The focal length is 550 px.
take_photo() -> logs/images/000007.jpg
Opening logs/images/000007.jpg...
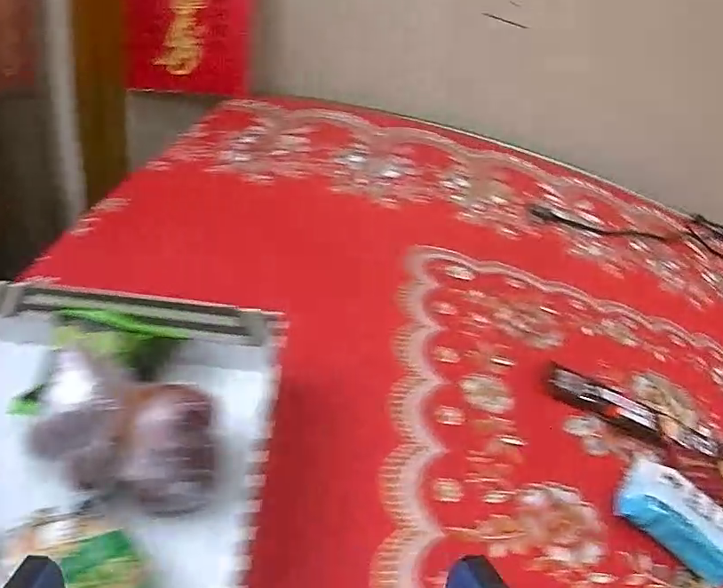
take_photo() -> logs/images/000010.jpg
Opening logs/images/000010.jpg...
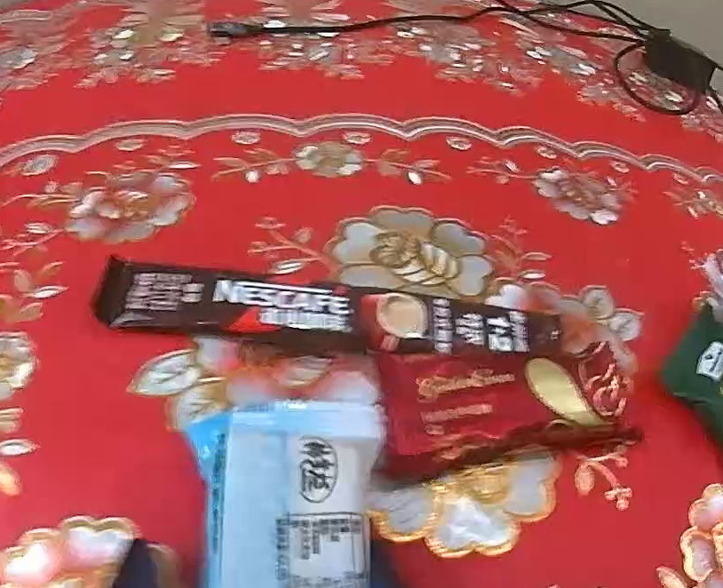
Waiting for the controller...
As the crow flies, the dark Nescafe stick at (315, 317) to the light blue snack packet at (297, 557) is 7.2 cm.
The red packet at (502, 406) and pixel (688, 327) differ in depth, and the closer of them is the red packet at (502, 406).
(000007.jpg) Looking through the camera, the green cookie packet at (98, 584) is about 13.4 cm away.
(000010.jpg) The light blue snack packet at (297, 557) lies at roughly 9.9 cm from the camera.
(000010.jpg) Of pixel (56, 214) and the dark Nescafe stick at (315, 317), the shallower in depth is the dark Nescafe stick at (315, 317).
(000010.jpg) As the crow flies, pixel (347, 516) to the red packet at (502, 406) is 5.7 cm.
